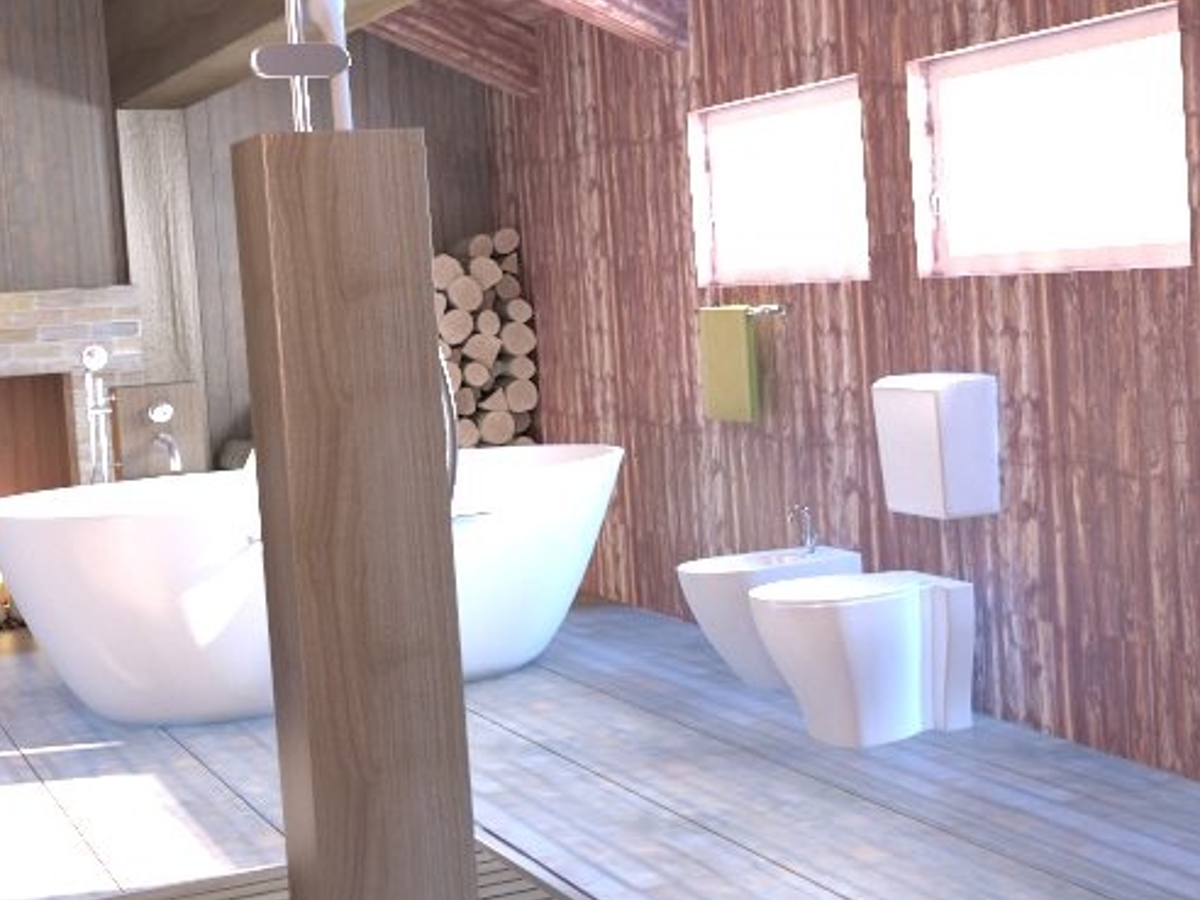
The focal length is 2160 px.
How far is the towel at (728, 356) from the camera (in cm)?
686.2
